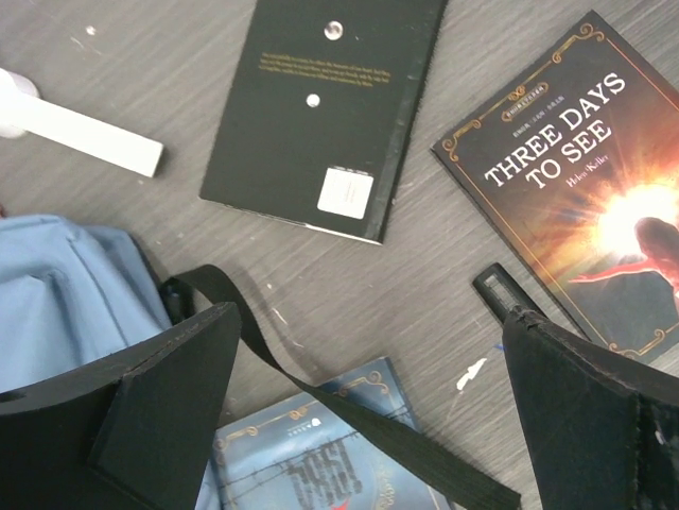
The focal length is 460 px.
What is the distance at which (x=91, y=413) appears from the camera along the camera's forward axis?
78 mm

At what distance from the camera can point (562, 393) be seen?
98 millimetres

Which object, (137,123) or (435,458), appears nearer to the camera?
(435,458)

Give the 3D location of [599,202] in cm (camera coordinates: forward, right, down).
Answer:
(29.9, 17.8, -3.6)

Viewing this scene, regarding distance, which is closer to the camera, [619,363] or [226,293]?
[619,363]

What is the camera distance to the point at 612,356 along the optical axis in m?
0.094

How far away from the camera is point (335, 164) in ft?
1.134

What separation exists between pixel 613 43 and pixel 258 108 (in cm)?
26.5

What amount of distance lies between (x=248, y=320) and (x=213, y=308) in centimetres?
22.2

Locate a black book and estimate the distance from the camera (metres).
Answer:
(325, 106), 0.354 metres

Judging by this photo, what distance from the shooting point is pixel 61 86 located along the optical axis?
0.450 metres

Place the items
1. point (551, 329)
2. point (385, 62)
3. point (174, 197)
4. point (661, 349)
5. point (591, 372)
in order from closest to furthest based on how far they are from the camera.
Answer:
point (591, 372) < point (551, 329) < point (661, 349) < point (385, 62) < point (174, 197)

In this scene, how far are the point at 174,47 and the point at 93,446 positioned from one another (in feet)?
1.375

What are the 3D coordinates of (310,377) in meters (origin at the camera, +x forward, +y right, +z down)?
(0.348, -0.021, 0.093)

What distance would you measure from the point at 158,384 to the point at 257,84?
31.9 centimetres

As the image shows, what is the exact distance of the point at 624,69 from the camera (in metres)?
0.301

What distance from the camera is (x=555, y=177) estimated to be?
310mm

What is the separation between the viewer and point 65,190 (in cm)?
43.2
